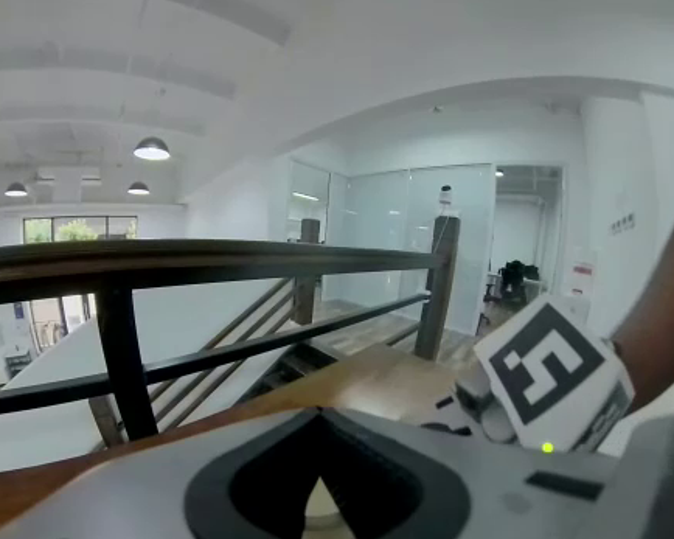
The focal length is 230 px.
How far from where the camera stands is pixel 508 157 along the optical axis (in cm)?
268.4

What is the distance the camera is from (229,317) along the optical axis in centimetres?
193.0

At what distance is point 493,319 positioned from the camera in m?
3.671

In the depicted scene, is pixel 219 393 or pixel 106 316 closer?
pixel 106 316

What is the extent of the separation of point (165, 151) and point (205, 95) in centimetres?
120.5

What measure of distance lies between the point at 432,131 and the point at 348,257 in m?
3.598

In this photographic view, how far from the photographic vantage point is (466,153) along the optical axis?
3007mm

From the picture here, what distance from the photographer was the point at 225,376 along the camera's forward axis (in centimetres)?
179.6

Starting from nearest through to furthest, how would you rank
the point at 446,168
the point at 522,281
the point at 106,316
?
the point at 106,316, the point at 446,168, the point at 522,281

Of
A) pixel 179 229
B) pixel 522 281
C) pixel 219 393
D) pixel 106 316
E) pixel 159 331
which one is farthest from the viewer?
pixel 179 229

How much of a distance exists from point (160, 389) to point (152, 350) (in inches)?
13.58

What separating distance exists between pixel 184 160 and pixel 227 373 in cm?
509.7

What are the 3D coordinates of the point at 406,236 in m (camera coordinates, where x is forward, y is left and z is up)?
(3.682, -1.091, 0.522)

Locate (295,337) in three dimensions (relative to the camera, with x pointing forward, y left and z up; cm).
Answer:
(57.6, 10.4, -17.5)

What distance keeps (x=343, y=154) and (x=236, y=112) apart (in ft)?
6.430

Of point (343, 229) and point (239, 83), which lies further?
point (343, 229)

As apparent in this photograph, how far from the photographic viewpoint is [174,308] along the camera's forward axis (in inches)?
61.01

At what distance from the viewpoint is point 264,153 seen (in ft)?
9.348

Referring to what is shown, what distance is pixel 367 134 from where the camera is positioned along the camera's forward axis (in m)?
3.832

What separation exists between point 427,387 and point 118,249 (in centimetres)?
64.4

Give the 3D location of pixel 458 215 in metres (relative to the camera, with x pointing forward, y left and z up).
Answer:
(3.178, -1.729, 0.788)

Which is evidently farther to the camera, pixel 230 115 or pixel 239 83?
pixel 230 115

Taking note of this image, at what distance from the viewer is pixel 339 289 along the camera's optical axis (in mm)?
4195
